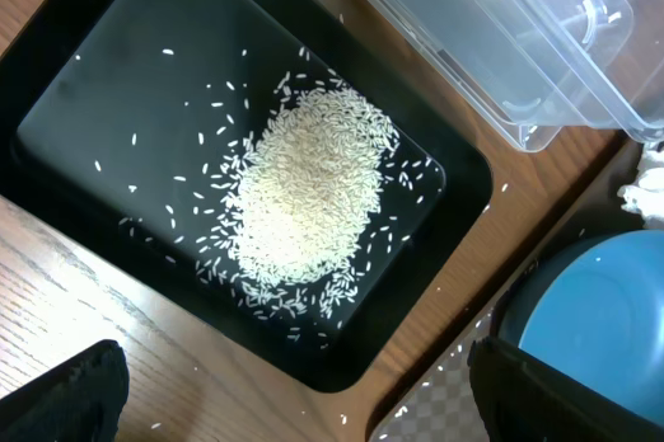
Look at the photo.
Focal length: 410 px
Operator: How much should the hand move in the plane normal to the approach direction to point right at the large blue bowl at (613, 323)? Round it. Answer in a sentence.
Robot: You'd move 27 cm right and 16 cm down.
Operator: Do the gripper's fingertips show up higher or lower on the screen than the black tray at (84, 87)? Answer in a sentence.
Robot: The gripper's fingertips are lower in the photo.
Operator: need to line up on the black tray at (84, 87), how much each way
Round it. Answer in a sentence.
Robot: It needs 13 cm left and 3 cm up.
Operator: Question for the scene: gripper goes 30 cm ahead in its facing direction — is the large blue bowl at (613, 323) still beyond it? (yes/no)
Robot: No.
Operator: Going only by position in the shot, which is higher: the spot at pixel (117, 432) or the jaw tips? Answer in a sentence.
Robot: The jaw tips are higher in the shot.
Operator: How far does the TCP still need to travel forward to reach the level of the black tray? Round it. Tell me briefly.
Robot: Close to 18 cm.
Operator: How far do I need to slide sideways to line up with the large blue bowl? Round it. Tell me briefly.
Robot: Should be 27 cm right.
